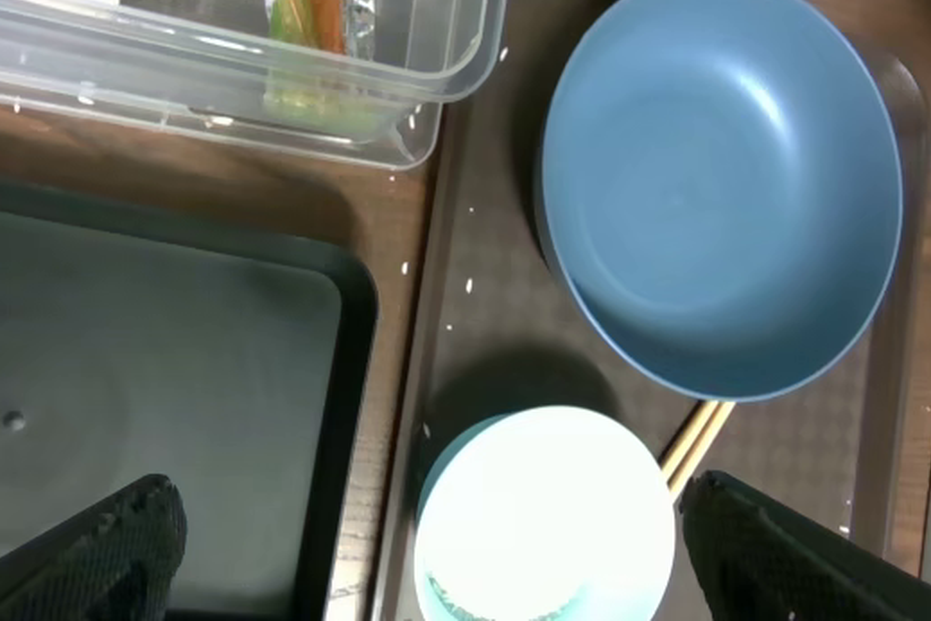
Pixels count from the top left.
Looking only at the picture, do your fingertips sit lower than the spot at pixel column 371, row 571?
no
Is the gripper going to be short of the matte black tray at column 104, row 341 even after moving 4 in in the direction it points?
yes
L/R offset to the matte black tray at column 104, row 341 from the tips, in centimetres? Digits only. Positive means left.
+14
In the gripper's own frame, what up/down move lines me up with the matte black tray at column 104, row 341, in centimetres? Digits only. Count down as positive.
+5
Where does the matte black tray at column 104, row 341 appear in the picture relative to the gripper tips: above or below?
above
